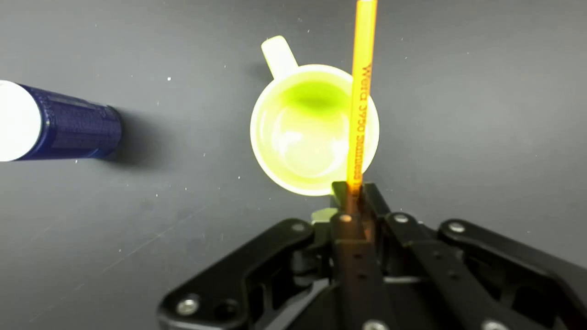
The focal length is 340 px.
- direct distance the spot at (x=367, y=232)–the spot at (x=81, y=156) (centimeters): 25.4
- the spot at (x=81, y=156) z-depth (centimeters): 28.2
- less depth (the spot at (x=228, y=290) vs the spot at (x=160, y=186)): spot at (x=228, y=290)
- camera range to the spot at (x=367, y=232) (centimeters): 14.4
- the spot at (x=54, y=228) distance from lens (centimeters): 32.8
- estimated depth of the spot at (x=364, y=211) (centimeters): 15.4
